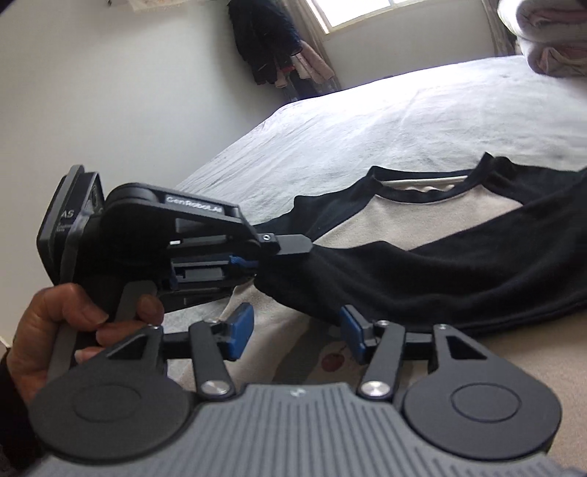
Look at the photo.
**Question:** What's the depth to the spot at pixel (399,62) (cm)? No need to be exact. Leave out the unit.
**Answer:** 183

**Question:** The black knitted sleeve at pixel (421,271) — depth (cm)? No need to be exact. Leave out the unit.
**Answer:** 19

**Question:** Depth reading at the spot at pixel (190,297) (cm)? No need to be exact. Leave out the unit.
**Answer:** 20

**Question:** am i right that the spot at pixel (446,270) is further from camera than the spot at pixel (236,168)
(Y/N)
**Answer:** N

**Question:** What's the range from the camera to the spot at pixel (436,245) (cm)? No need to be exact. Leave out the unit.
**Answer:** 21

**Question:** the camera and the spot at pixel (453,320) more than 8.9 cm apart? (Y/N)
**Answer:** Y

